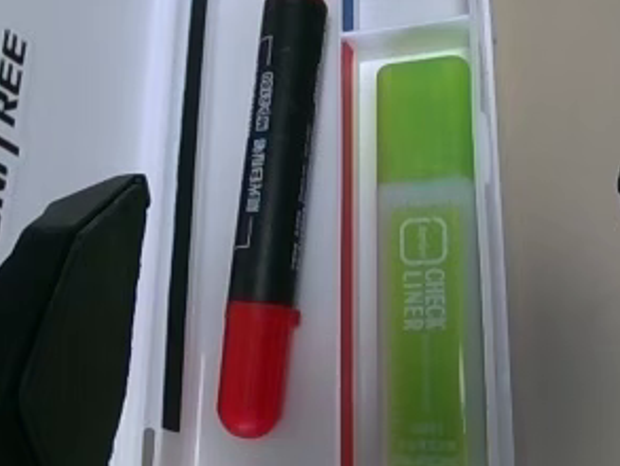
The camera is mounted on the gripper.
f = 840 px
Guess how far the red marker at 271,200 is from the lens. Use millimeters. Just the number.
219

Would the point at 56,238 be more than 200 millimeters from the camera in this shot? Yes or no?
No

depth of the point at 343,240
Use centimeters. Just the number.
23.0

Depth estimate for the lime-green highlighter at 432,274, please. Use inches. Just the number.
8.7

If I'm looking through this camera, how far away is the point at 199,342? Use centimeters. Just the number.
23.6

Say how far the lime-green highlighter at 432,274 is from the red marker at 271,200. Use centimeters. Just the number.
4.6

